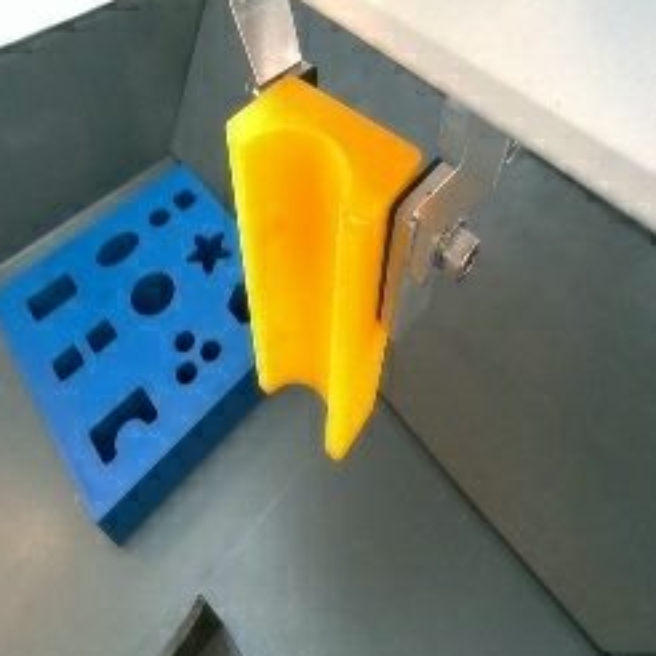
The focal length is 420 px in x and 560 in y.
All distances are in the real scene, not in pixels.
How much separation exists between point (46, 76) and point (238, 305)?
29.5 cm

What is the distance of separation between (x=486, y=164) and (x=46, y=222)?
0.562m

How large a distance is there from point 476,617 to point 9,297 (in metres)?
0.483

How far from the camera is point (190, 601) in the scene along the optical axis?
1.095 ft

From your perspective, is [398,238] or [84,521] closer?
[398,238]

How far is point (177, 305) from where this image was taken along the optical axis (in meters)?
0.404

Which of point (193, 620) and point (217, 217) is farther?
point (217, 217)

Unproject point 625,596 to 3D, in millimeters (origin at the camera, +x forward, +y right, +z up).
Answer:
(313, 224, -152)

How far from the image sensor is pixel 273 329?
15.9 centimetres

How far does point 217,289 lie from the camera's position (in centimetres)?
41.5

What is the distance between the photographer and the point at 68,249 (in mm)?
433

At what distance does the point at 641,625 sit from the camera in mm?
308

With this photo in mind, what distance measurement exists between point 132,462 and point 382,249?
0.975ft

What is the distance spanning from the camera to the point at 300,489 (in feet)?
1.242

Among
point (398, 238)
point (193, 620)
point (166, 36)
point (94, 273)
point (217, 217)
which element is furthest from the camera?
point (166, 36)

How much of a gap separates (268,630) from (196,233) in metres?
0.300

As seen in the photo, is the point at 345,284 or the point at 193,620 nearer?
the point at 345,284

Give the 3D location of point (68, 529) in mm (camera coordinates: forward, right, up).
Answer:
(355, -226, -131)

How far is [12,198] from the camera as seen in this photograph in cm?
47.1

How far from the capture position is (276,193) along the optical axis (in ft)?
0.408

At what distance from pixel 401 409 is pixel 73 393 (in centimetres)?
29.8

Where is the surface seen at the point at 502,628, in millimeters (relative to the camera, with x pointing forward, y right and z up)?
(334, 141, -182)

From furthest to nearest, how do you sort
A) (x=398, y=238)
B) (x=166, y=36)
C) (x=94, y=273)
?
(x=166, y=36) → (x=94, y=273) → (x=398, y=238)
